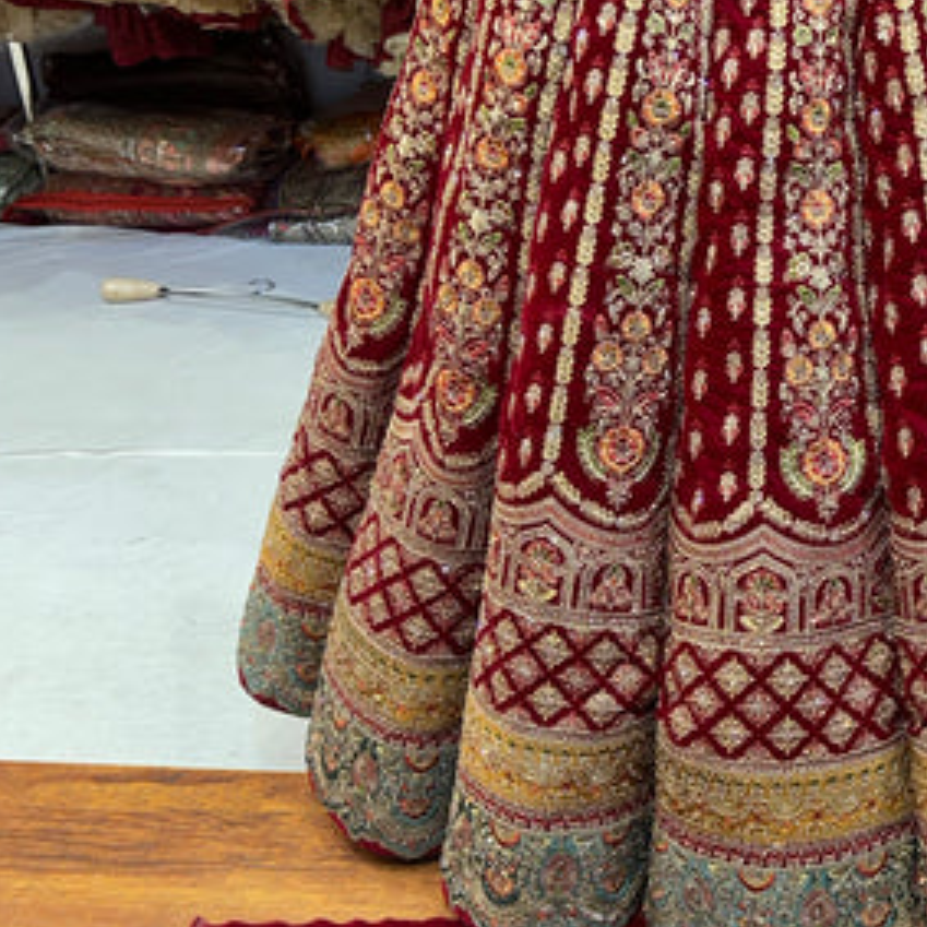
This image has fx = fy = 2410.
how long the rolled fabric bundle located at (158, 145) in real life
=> Maybe 0.35 m.
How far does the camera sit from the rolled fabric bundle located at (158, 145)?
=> Around 3.13 m.
